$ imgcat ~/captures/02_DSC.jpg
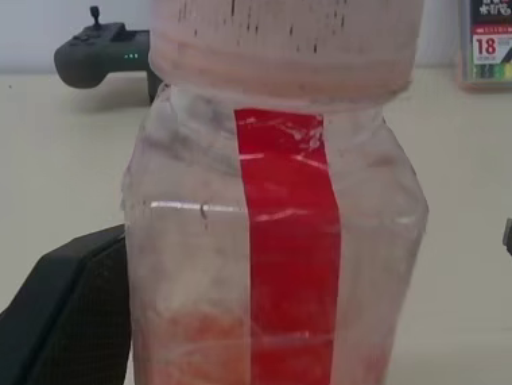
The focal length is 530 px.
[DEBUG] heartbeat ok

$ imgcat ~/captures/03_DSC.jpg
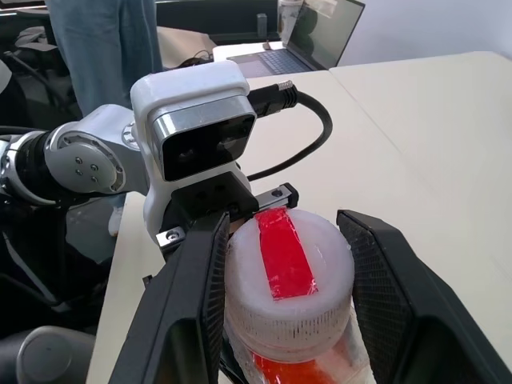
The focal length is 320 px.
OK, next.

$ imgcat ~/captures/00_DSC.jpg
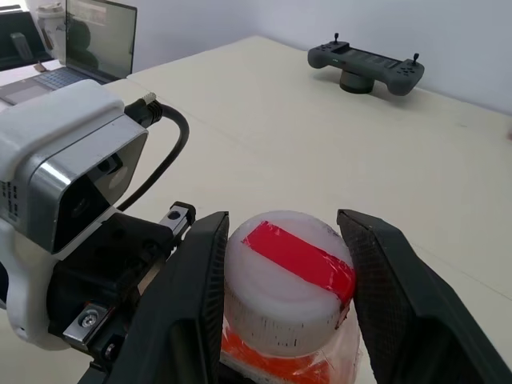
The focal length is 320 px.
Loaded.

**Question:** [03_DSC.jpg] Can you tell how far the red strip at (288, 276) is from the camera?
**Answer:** ~82mm.

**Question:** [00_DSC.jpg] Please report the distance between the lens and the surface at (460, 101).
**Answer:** ~595mm.

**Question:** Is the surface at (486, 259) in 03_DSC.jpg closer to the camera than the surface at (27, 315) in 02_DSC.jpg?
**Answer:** No.

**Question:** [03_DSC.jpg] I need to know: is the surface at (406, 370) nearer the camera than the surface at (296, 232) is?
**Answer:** Yes.

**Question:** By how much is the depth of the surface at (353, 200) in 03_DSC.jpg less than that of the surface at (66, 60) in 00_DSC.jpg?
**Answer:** 624mm.

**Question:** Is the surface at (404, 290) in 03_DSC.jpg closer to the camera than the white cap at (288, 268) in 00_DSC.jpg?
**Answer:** Yes.

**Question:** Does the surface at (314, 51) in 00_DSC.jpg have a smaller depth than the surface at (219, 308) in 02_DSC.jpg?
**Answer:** No.

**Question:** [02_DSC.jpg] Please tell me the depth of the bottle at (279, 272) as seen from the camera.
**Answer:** ~67mm.

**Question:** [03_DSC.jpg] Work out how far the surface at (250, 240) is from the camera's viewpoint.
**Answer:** ~92mm.

